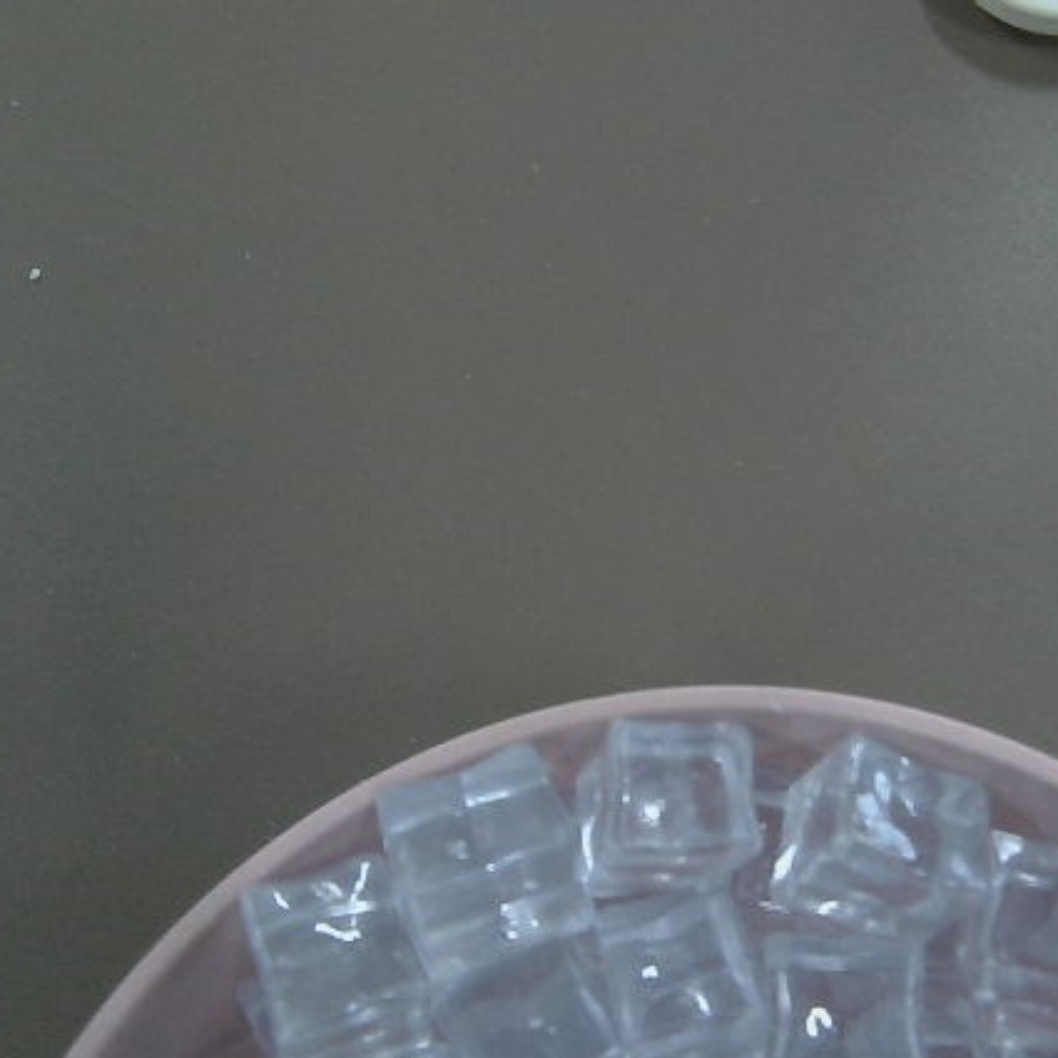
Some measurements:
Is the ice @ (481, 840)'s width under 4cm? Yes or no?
yes
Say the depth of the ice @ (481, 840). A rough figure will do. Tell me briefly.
Estimated at 16cm.
